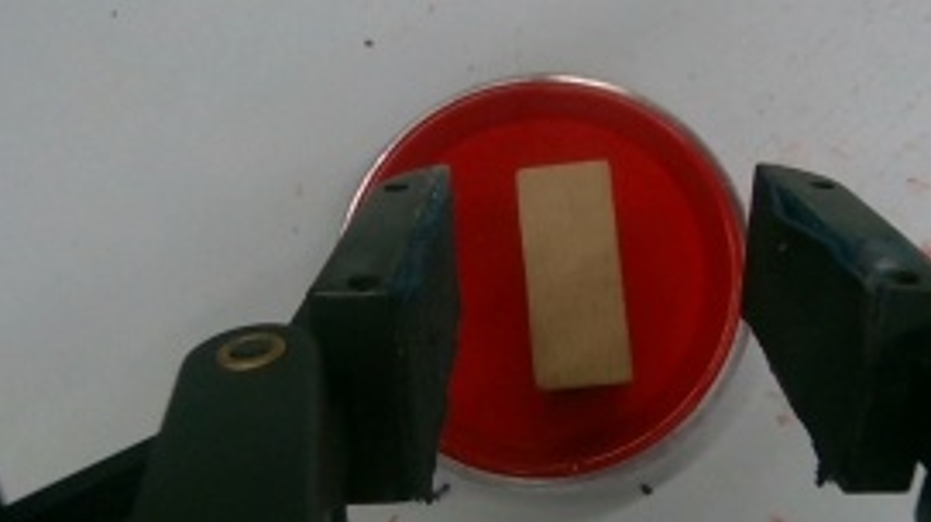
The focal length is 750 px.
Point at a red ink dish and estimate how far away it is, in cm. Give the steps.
Location: (534, 121)
Endpoints: (508, 83), (633, 454)
Apparent size = √((633 − 508)² + (454 − 83)²) = 391 px
Physical size ≈ 7.5 cm
Depth = focal length × physical size / apparent size = 750 × 7.5 / 391 = 14.4 cm
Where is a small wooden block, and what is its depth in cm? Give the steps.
Location: (565, 194)
Endpoints: (564, 168), (584, 387)
Apparent size = √((584 − 564)² + (387 − 168)²) = 220 px
Physical size ≈ 3.5 cm
Depth = focal length × physical size / apparent size = 750 × 3.5 / 220 = 11.9 cm
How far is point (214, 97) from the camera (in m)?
0.166
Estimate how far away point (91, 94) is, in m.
0.168
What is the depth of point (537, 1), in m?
0.167
